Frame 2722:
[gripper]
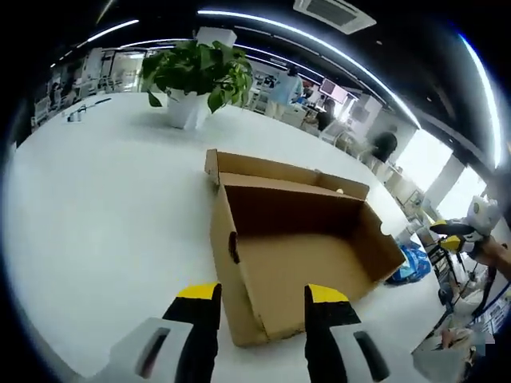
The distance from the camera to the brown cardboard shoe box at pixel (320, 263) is 10 in.
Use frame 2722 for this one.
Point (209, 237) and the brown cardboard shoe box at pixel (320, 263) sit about 7 in from each other.
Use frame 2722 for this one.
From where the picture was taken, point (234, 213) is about 9 in away.
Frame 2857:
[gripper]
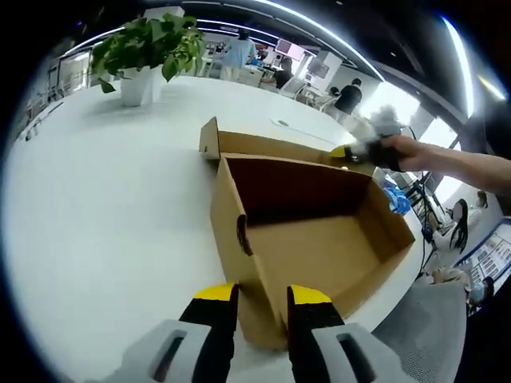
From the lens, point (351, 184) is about 10 in away.
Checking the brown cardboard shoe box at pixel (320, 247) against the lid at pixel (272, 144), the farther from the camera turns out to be the lid.
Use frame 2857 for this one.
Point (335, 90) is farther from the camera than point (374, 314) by 81 in.
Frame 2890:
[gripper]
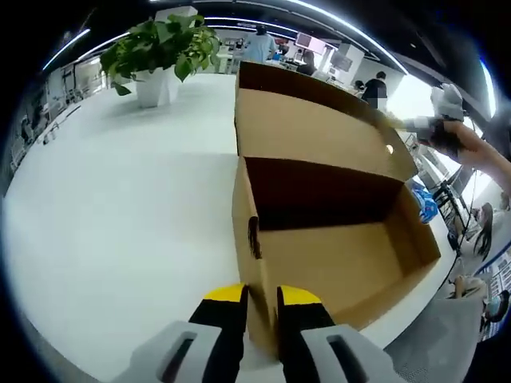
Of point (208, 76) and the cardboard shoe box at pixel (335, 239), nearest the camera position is the cardboard shoe box at pixel (335, 239).
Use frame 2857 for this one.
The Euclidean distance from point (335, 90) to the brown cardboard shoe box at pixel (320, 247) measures 125 in.
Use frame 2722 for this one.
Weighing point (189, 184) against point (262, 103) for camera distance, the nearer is point (189, 184).
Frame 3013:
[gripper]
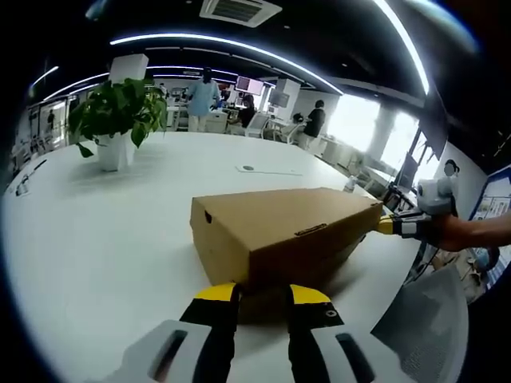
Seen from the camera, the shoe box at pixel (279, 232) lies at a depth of 5 in.
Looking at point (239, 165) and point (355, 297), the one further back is point (239, 165).
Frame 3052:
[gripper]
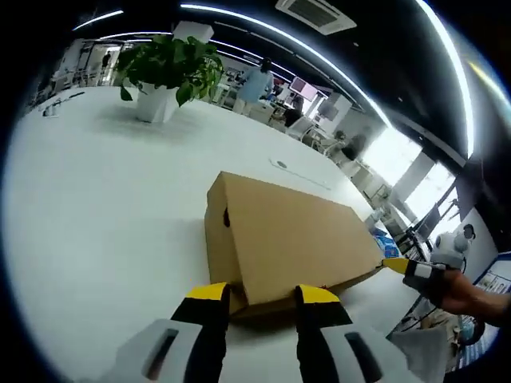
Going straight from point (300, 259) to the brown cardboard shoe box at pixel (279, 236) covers 1 in.
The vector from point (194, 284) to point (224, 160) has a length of 13 in.
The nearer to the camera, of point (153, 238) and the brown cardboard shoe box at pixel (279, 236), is the brown cardboard shoe box at pixel (279, 236).
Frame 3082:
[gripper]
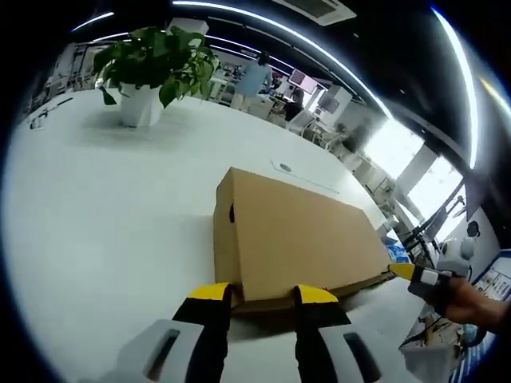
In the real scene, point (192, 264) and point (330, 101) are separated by 150 in, point to point.
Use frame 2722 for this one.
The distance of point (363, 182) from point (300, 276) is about 28 in.
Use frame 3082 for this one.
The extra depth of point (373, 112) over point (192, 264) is 143 in.
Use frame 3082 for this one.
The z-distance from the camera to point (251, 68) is 73 in.
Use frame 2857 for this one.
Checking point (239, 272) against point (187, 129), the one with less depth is point (239, 272).
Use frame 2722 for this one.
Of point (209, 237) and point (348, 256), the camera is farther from point (348, 256).
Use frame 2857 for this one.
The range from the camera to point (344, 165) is 13 in.
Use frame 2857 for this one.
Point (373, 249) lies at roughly 10 in from the camera.
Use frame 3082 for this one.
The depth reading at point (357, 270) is 6 in.
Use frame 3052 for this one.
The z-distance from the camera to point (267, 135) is 32 in.
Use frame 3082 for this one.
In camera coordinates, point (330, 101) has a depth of 111 in.
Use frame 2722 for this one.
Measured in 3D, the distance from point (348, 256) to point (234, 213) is 9 in.
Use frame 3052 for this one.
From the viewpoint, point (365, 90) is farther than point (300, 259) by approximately 110 in.
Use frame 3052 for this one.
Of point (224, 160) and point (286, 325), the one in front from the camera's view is point (286, 325).
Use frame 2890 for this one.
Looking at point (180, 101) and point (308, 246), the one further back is point (180, 101).
